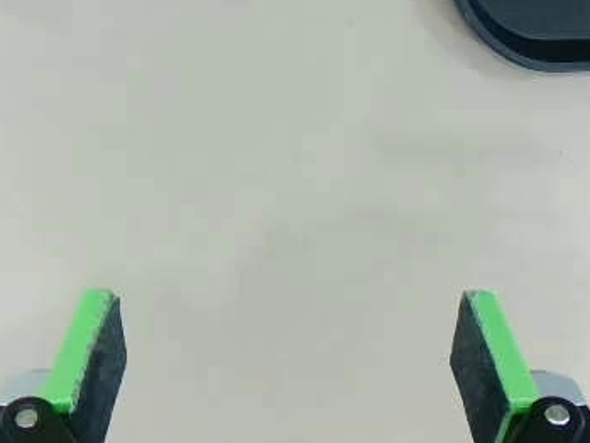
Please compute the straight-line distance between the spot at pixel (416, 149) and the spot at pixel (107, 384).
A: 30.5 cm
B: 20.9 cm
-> B
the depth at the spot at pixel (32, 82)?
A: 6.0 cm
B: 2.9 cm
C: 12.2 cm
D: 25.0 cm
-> D
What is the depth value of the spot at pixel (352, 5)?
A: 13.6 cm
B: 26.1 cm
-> B
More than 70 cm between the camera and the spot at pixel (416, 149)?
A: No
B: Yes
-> A
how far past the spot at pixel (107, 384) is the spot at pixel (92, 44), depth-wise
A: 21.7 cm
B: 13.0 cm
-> B
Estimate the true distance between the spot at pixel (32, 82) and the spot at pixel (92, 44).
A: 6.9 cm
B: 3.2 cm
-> B
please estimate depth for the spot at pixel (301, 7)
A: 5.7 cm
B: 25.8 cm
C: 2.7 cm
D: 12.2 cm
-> B
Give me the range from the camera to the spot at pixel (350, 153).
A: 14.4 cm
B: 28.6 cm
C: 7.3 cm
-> B
